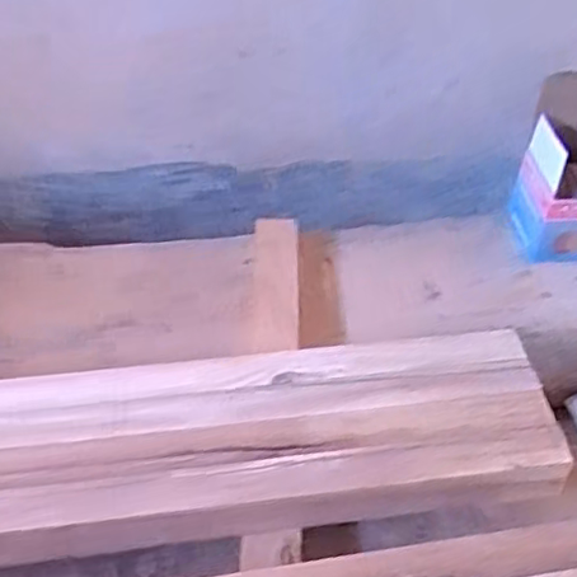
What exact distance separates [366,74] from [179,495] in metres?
0.581

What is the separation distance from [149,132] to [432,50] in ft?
1.228

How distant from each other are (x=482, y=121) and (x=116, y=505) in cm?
69.5

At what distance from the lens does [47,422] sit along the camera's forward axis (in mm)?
672

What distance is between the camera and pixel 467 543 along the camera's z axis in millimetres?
598

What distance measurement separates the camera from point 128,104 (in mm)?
953

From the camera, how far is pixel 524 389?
0.699 metres

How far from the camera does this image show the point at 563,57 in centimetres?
96.0

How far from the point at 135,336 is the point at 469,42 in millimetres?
539

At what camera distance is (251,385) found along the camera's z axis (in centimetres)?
70.1

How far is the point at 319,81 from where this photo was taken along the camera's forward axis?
952 millimetres

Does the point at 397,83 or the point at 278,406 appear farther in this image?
the point at 397,83

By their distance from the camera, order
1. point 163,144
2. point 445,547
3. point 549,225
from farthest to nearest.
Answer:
point 163,144 → point 549,225 → point 445,547

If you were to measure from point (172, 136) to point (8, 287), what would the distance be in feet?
0.927

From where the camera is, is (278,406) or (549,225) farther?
(549,225)

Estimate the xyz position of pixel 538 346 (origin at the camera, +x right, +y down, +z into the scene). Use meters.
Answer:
(0.287, 0.066, 0.866)

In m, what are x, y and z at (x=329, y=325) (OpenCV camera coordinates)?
(0.049, 0.044, 0.897)

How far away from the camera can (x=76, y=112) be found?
0.967 metres

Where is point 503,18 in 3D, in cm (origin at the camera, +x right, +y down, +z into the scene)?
(25.8, -32.4, 91.3)

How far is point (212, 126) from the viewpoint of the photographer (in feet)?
3.245

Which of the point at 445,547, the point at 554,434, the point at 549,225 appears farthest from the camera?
the point at 549,225

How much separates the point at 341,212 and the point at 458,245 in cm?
21.3

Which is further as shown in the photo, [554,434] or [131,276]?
[131,276]
